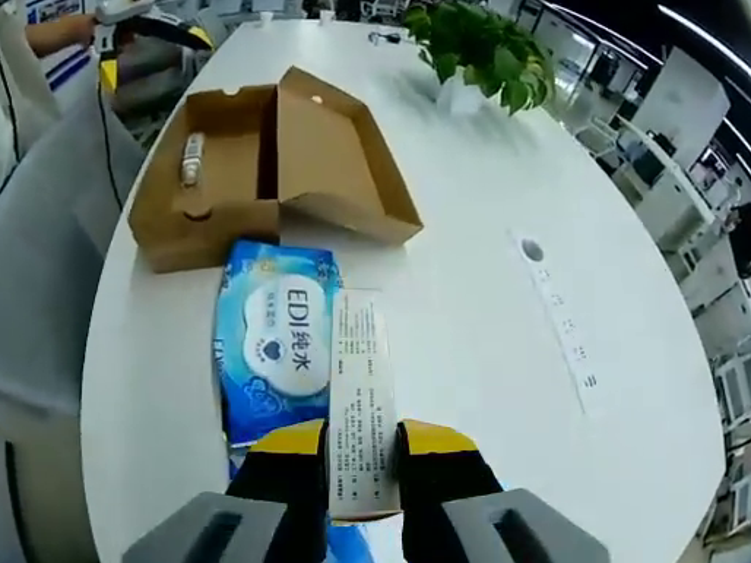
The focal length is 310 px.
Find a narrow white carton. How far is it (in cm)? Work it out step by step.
Pixel: (363, 401)
Opposite edges: (329, 406), (395, 405)
Size in pixels = √((395 - 329)² + (406 - 405)²) = 66 px
Real size ≈ 2.7 cm
Distance = focal length · real size / size in pixels = 310 · 2.7 / 66 = 12.7 cm
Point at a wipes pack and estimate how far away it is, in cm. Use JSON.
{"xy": [272, 337], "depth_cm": 24.0}
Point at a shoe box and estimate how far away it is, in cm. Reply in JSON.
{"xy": [260, 161], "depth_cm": 41.3}
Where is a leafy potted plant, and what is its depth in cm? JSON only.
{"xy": [479, 44], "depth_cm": 44.6}
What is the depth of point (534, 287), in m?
0.376
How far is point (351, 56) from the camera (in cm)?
78.0
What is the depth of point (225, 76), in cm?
60.3
